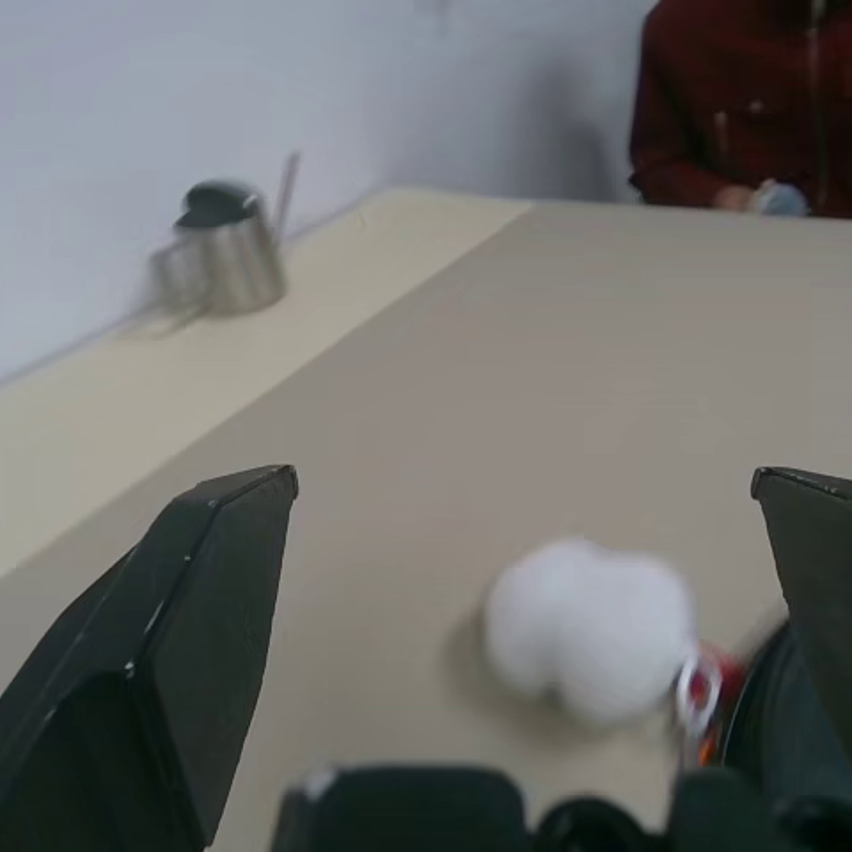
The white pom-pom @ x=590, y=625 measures 0.066 m across.
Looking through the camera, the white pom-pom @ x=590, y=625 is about 0.224 m away.
